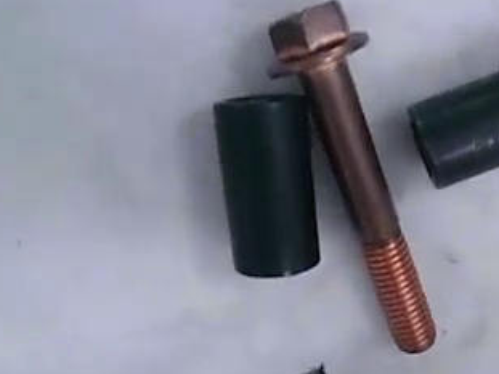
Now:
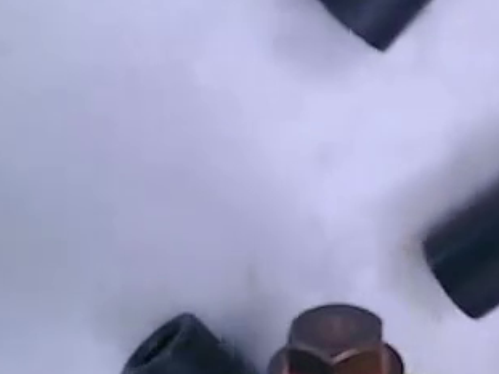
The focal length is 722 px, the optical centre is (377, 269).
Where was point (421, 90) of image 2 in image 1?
out of view
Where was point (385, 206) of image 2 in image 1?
[387, 75]
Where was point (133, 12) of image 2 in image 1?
out of view
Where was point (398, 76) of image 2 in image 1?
out of view
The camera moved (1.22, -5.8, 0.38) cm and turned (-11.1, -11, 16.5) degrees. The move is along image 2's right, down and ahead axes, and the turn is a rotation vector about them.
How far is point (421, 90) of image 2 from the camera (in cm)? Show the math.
Match in image 1: out of view, so can't triangulate
Estimated depth ≈ 12.3 cm
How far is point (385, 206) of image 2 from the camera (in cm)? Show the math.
Match in image 1: (387, 75)
Lens distortion: small
With the camera's turn undone = (387, 75) rotated by (11.1, 11, -16.5) degrees = (450, -103)
Disparity in y = -103 - 206 = -309 px
Pixels from centre = -103 - 269 = -372 px
Depth = (focal length · move down - pixels from centre · move ahead) / disparity = (722 · (-5.8) - (-372) · 0.38) / (-309) = (-4187.6 - (-141.36)) / (-309) = -4046.24 / (-309) = 13.1 cm
